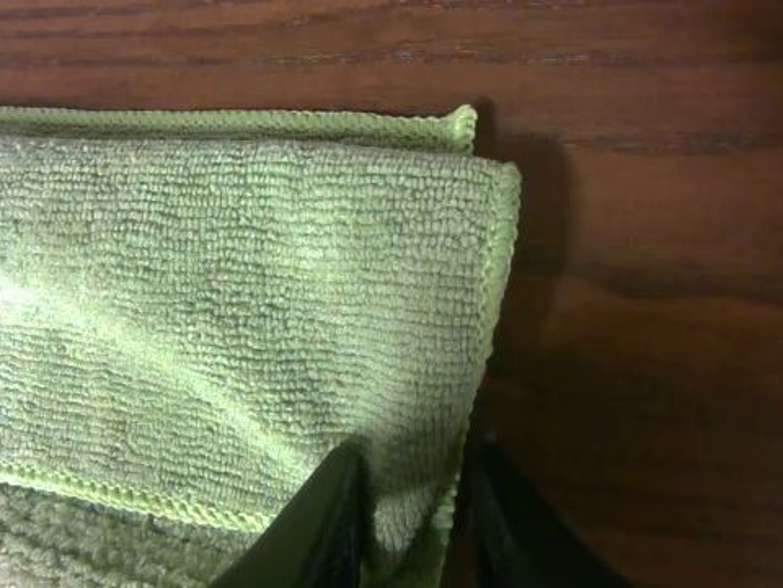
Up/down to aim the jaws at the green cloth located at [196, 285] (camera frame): Up.
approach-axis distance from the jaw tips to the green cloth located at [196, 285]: 2 cm.
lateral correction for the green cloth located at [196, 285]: Left.
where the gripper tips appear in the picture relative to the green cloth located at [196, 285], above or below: Below.
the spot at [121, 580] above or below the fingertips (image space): Below.
